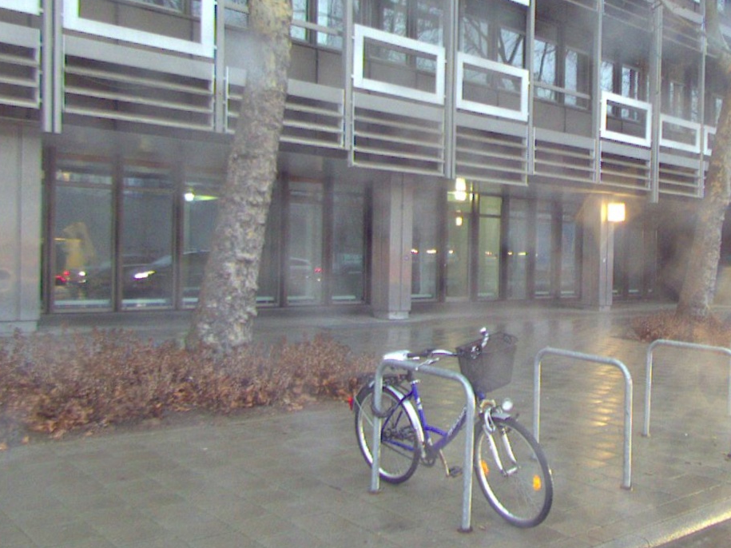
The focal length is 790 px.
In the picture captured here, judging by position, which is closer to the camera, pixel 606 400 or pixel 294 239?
pixel 606 400

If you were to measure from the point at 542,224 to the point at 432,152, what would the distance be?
12.3m

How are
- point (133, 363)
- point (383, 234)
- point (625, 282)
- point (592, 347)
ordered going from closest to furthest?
point (133, 363)
point (592, 347)
point (383, 234)
point (625, 282)

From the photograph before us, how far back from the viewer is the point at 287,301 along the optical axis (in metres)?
21.2

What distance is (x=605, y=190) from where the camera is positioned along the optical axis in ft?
70.5

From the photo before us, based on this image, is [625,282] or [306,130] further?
[625,282]

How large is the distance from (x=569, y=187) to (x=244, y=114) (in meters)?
14.0

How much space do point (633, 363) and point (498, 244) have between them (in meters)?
12.4

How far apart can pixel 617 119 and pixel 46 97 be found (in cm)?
1487

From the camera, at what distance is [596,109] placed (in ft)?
62.0

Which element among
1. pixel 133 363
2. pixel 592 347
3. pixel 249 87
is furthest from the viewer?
pixel 592 347

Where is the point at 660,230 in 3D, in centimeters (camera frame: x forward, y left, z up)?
(2807, -1081, 155)

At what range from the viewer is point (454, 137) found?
51.9ft

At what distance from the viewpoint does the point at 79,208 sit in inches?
1303

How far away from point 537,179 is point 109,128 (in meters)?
10.2

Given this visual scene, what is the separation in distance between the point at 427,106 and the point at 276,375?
8934 millimetres

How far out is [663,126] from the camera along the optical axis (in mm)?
20486

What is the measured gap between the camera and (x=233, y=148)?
871 cm

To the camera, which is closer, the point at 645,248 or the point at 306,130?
the point at 306,130

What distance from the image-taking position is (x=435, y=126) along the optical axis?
1564cm

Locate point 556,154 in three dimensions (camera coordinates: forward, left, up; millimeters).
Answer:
(19496, -4803, 2881)

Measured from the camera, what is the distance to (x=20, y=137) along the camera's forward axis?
12581 mm

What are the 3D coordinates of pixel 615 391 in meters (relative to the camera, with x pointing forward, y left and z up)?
(8.88, -2.88, -1.30)
